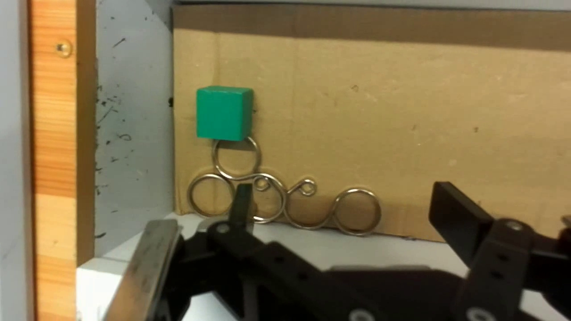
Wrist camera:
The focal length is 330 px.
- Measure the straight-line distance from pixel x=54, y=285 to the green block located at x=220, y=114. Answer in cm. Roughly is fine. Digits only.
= 13
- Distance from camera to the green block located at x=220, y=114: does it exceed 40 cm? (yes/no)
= No
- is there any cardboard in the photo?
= yes, there's a sheet of brown cardboard behind the objects.
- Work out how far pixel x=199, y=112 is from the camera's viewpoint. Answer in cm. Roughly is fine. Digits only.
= 20
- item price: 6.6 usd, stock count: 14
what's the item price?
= 6.6 usd
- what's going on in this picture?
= a black gripper is reaching toward a cube and a looped piece of metal wire lying by a sheet of cardboard.
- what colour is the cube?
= it's green
